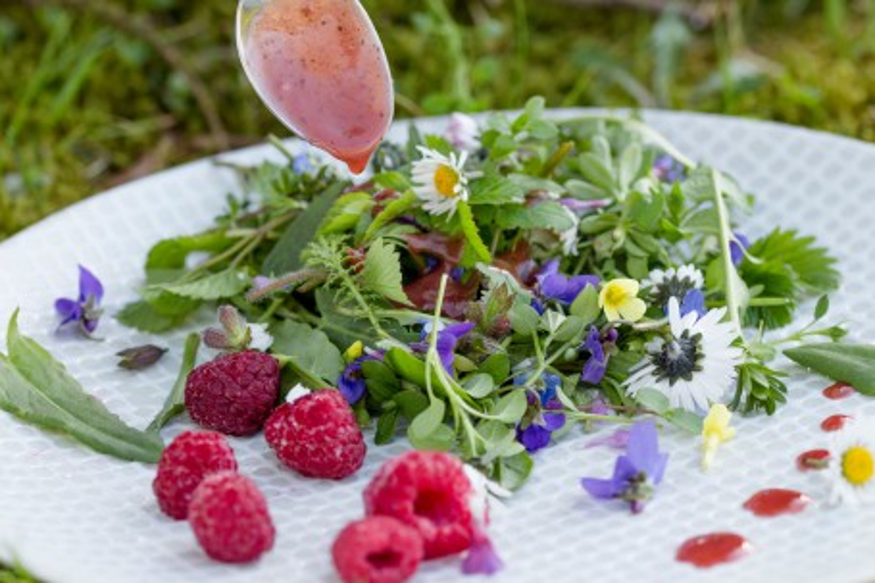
- Tell me the distance from the viewpoint to the white daisy flower at pixel x=689, y=360. Reply in plain English.
- It's roughly 17 inches from the lens.
- distance from camera to the green leaf at pixel x=177, y=385? Reply in plain English.
- 17 inches, roughly.
- distance camera the red sauce droplet on plate at pixel x=712, y=549
Reply in plain English.
- Around 15 inches.
- Range to the raspberry at pixel x=425, y=499? Reply in plain English.
- That's 15 inches.
- Give me the depth of the purple flower on plate at pixel x=633, y=470. Reply in plain English.
- Looks like 16 inches.
